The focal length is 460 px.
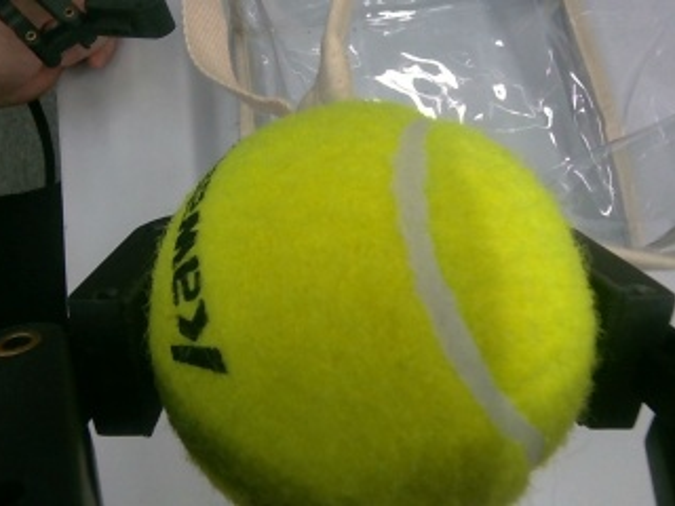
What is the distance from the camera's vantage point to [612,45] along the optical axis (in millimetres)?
328

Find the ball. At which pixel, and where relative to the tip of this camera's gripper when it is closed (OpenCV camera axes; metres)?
(334, 262), offset (-0.004, -0.005, -0.056)

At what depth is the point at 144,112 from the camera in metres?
0.333

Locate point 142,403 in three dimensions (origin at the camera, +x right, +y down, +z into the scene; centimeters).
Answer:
(-3.4, 2.6, 7.7)

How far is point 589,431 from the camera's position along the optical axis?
0.926 ft

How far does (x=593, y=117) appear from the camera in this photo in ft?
1.046

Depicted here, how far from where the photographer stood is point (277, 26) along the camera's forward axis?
1.130 ft

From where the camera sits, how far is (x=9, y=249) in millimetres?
419

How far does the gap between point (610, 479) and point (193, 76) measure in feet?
1.257

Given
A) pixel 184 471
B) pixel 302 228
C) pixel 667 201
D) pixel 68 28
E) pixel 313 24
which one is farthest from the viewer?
pixel 313 24

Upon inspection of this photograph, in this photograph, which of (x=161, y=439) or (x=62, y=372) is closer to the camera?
(x=62, y=372)

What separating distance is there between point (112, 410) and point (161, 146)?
285mm

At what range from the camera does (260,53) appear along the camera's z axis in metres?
0.340

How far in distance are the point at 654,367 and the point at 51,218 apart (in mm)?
489

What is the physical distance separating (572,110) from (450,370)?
12.80 inches

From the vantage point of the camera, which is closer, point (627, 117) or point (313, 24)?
point (627, 117)

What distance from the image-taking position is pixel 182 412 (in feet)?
0.207

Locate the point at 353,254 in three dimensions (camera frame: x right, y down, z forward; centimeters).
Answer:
(0.2, 0.0, 5.7)
